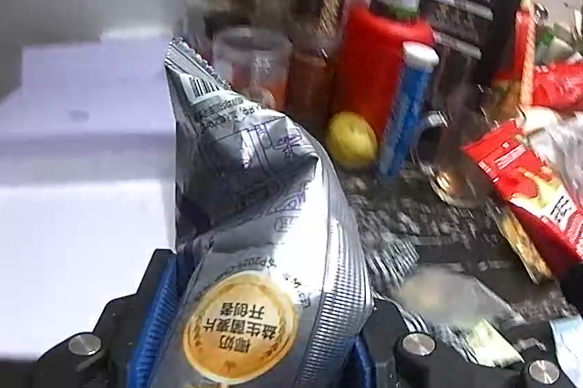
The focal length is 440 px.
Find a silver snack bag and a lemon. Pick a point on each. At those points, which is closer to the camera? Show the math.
Silver snack bag: at (256, 258), depth ≈ 8.3 cm
Lemon: at (352, 141), depth ≈ 43.9 cm
Depths: 8.3 < 43.9
Closer: silver snack bag
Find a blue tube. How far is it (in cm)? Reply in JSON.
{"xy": [408, 109], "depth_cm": 40.8}
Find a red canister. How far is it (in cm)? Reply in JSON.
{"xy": [380, 73], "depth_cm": 44.4}
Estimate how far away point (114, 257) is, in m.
0.328
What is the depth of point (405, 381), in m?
0.071
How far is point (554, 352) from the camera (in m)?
0.269
